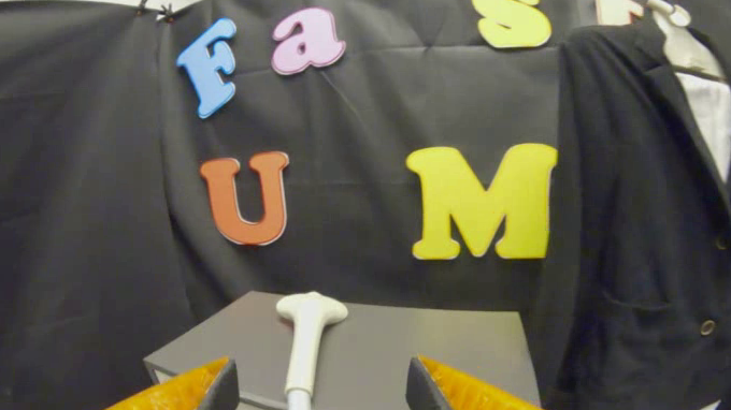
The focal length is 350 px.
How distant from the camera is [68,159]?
2.351ft

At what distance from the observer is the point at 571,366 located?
1.273ft

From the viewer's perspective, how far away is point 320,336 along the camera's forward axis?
0.473m

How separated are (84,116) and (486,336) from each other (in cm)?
121.5

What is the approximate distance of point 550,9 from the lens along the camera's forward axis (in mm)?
694

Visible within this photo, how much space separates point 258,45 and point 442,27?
1.794ft

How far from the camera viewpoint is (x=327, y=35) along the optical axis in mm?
861

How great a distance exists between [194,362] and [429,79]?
0.856 meters

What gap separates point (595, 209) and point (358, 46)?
0.760 metres

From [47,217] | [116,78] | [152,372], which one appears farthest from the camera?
[116,78]

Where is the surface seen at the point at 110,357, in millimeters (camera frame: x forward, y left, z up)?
(768, 805, -551)

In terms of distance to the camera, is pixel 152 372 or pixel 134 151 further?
pixel 134 151

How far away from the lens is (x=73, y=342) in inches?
26.17

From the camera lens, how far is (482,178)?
81.8 cm

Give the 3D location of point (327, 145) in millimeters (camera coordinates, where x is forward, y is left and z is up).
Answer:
(916, 100, 185)

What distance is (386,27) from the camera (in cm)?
82.6

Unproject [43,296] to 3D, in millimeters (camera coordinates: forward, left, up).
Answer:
(608, 892, -277)

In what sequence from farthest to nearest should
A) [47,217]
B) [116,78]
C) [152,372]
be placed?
[116,78] → [47,217] → [152,372]

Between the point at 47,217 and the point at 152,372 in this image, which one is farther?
the point at 47,217

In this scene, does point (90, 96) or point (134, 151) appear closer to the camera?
point (90, 96)

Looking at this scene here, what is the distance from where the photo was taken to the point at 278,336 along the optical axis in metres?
0.505

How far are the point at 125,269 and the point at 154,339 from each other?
1.008 feet

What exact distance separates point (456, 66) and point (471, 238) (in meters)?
0.508
